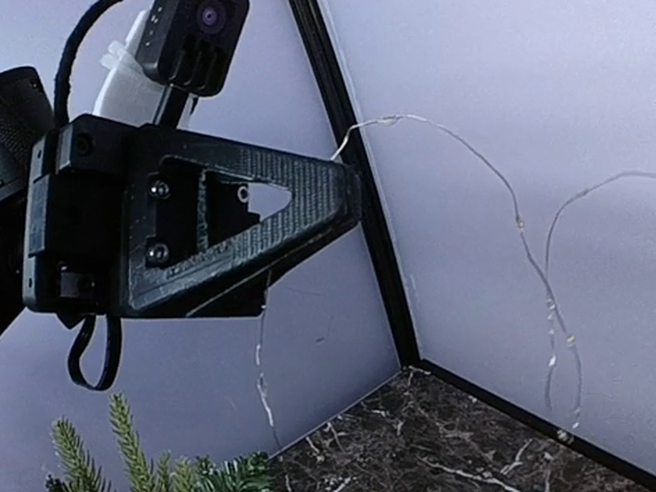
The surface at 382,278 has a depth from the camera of 81 cm.
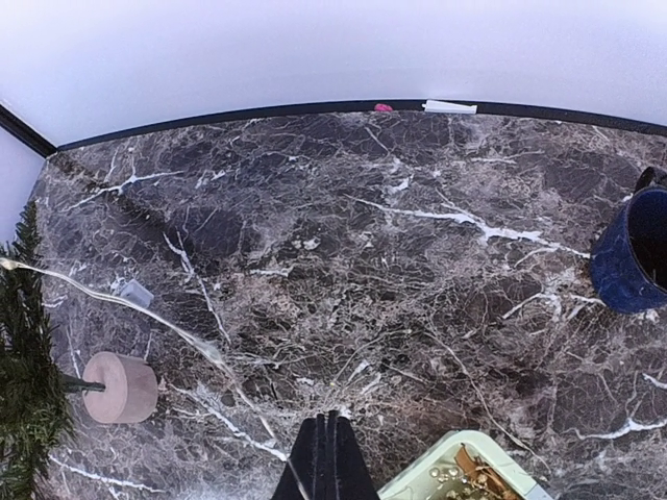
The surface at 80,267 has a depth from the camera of 44 cm.
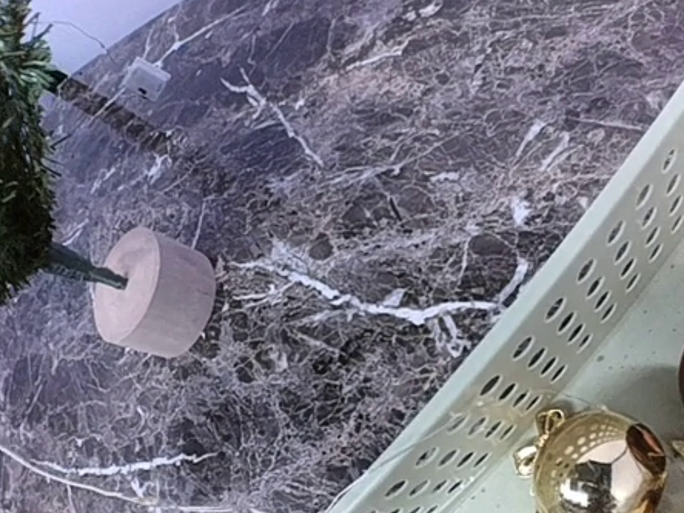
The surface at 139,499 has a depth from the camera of 32 cm.
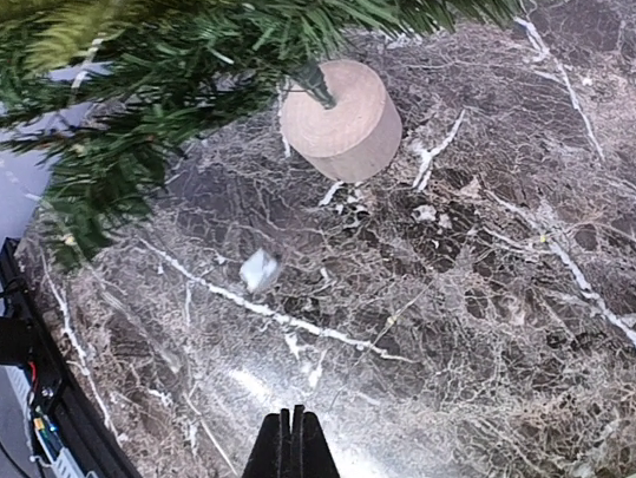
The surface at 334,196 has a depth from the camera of 30 cm.
